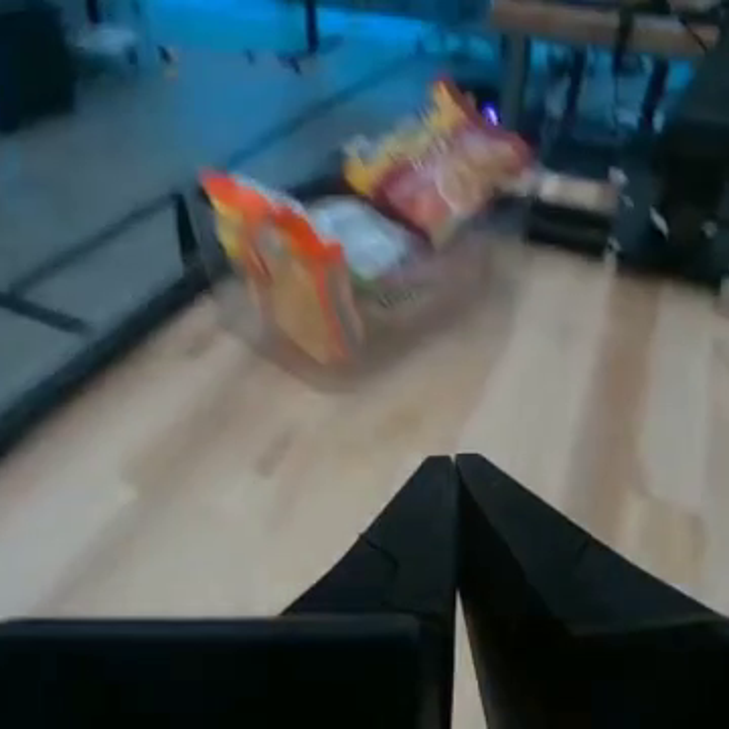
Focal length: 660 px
What's the forward offset of the red ramen packet from the fingertips along the tool axis? No need to be exact.
Answer:
40 centimetres
Sighting down the gripper, is the red ramen packet within 1.3 centimetres of that line? (Y/N)
Answer:
N
